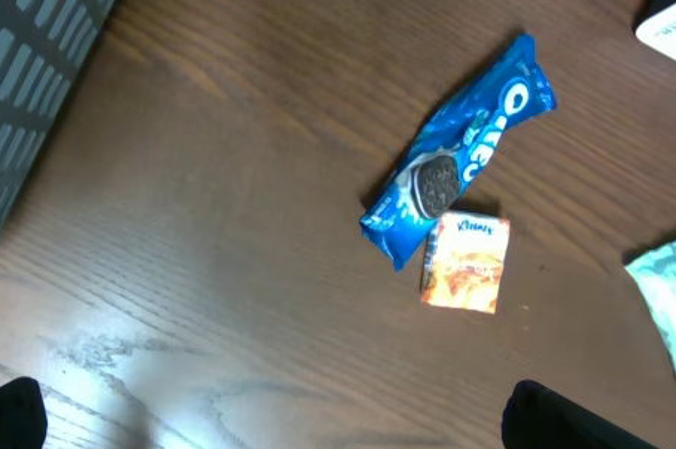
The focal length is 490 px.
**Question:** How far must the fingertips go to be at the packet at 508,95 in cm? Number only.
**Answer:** 32.3

